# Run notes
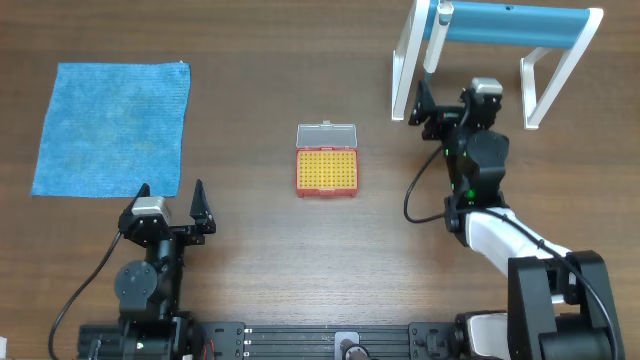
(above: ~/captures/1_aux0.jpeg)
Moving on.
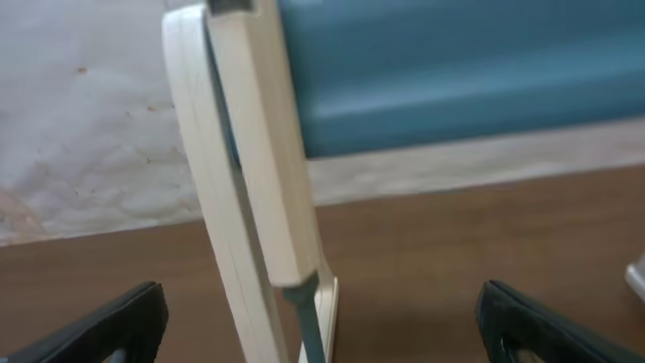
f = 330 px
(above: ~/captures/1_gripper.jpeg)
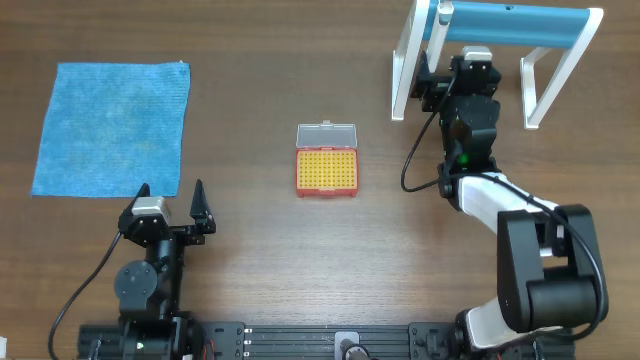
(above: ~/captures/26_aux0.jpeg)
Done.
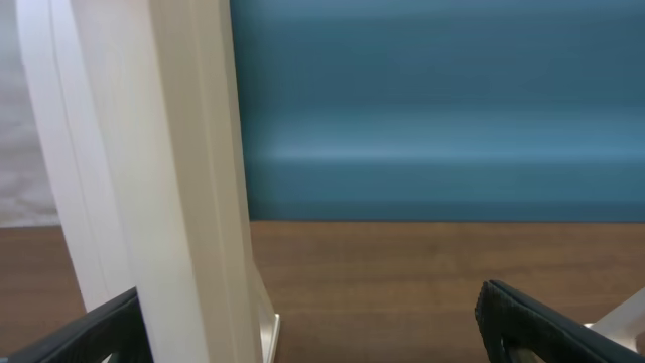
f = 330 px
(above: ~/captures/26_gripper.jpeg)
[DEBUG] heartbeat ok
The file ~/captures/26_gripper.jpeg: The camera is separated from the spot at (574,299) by 311 millimetres.
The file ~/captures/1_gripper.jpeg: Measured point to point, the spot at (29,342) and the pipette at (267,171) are 449 millimetres apart.
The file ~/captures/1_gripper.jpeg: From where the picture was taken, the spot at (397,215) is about 426 millimetres away.
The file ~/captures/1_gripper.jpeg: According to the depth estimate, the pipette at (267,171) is 128 millimetres from the camera.
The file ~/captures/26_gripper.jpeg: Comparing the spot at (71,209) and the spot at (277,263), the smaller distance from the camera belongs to the spot at (71,209).
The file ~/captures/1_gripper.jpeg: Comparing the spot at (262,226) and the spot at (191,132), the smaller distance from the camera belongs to the spot at (262,226).
